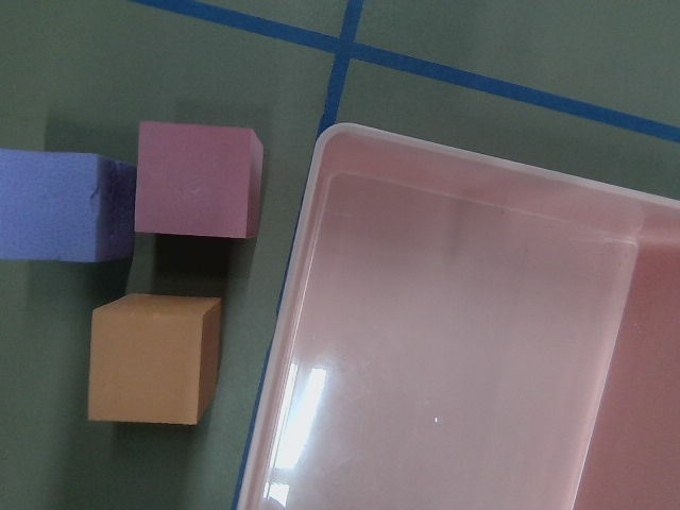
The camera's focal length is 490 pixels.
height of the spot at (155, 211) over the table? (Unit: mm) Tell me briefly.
It's 56 mm up.
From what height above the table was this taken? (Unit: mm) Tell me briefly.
The camera is at 333 mm.
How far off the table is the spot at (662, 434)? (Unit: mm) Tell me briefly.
Its height is 59 mm.
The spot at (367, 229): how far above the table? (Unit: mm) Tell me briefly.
Its height is 0 mm.
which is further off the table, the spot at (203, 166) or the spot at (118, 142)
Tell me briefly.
It's the spot at (203, 166).
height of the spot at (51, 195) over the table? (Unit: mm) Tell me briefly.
Its height is 60 mm.
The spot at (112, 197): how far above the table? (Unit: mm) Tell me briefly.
It's 40 mm up.
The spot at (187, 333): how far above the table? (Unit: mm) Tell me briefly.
It's 59 mm up.
